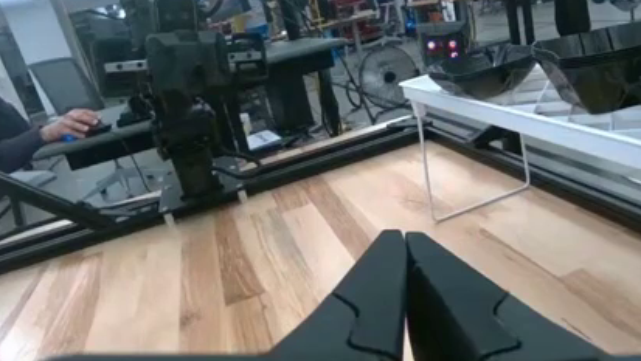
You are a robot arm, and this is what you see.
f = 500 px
depth of the spot at (25, 344)
Report lengths in m.
Maybe 0.461 m.
Estimate the distance that separates the spot at (25, 344) and the spot at (283, 189). Report lengths in m.
I'd say 0.318 m.
Tell me the distance from the viewpoint to the spot at (283, 189). Report lengths in m.
0.661 m from the camera.
is the spot at (422, 271) behind the spot at (291, 267) depth-wise
(Y/N)
N
